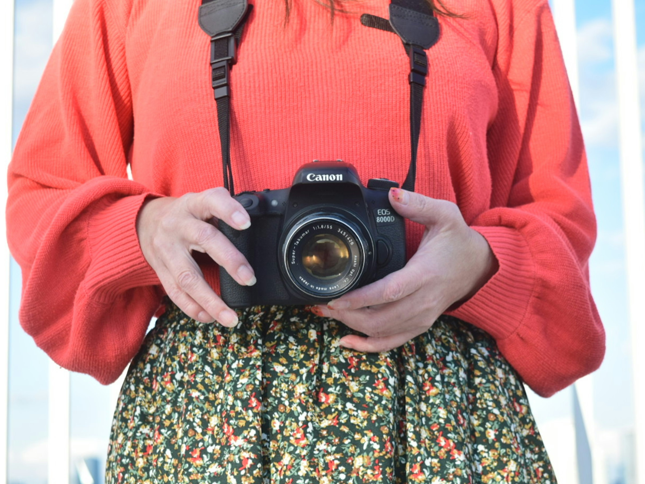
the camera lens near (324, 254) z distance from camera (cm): 66
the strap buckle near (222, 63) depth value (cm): 74
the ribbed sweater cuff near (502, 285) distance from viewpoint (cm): 73
